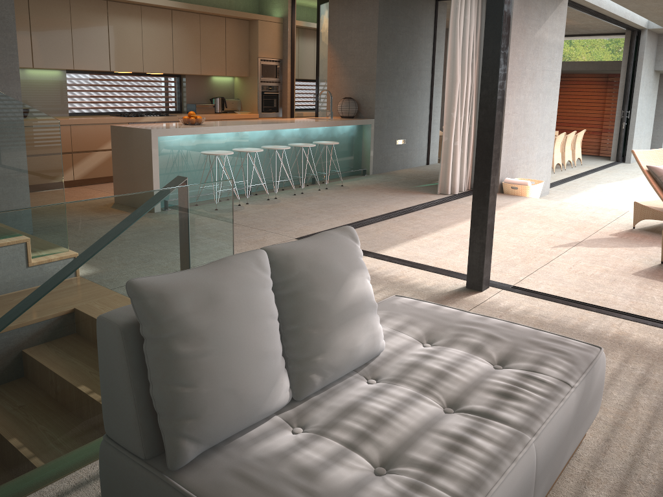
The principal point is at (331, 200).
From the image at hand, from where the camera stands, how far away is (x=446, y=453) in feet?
5.08

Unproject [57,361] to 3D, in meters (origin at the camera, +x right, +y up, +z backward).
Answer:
(-0.93, -0.55, -1.95)

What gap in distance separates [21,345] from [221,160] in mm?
4900

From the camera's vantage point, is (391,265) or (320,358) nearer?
(320,358)

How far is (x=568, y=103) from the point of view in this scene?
63.8 feet

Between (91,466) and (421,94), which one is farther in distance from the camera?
(421,94)

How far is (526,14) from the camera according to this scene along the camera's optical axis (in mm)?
7925

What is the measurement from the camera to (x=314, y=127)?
26.5ft

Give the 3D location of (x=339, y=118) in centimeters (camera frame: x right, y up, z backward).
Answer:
(13, 129, -905)

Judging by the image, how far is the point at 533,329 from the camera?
2.39 metres

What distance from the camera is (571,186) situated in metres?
10.7

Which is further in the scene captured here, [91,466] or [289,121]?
[289,121]

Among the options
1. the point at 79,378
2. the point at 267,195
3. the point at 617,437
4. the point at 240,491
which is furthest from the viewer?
the point at 267,195

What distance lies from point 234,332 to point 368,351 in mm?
628

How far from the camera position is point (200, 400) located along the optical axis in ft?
4.85

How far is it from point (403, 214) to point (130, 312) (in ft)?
16.7

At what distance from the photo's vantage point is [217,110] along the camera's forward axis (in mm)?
9759

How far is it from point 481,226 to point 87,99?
21.6 ft

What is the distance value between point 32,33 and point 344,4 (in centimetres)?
461

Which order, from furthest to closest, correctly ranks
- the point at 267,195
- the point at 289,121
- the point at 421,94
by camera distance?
the point at 421,94 > the point at 289,121 > the point at 267,195

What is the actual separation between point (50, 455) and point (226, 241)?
100cm

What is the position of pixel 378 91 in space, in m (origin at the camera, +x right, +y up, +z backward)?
(0.75, 1.75, -9.16)

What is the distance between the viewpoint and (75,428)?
2.03 m
